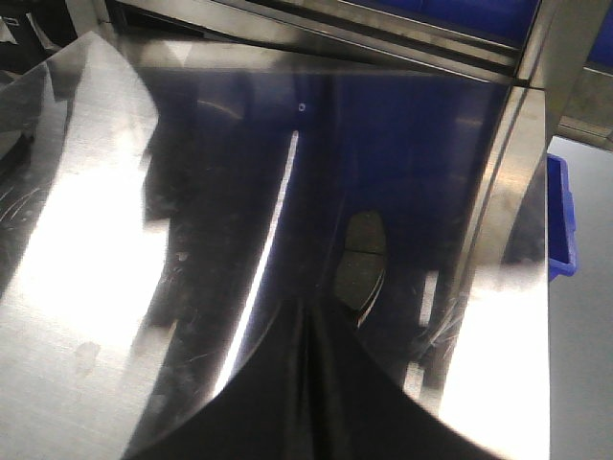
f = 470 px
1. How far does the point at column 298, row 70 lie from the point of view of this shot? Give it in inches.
about 23.4 inches
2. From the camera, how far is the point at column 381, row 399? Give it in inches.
about 2.9 inches
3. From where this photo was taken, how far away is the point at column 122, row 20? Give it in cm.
about 69.6 centimetres
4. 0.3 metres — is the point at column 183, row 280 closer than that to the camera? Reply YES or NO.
NO
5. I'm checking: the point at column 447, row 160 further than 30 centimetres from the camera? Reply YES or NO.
YES
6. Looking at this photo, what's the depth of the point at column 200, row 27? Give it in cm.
about 66.4 centimetres
